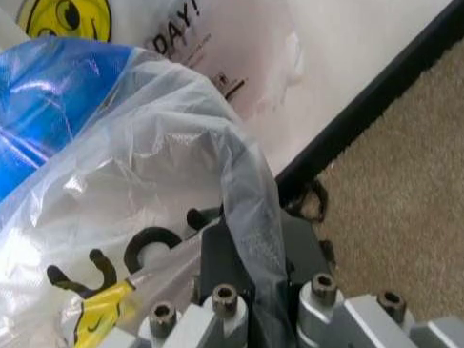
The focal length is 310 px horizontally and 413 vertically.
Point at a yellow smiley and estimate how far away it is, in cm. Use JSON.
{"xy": [56, 9], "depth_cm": 25.8}
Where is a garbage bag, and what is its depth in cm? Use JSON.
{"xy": [162, 150], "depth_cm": 12.4}
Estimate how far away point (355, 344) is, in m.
0.076
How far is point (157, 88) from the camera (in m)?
0.134
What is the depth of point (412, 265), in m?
0.367
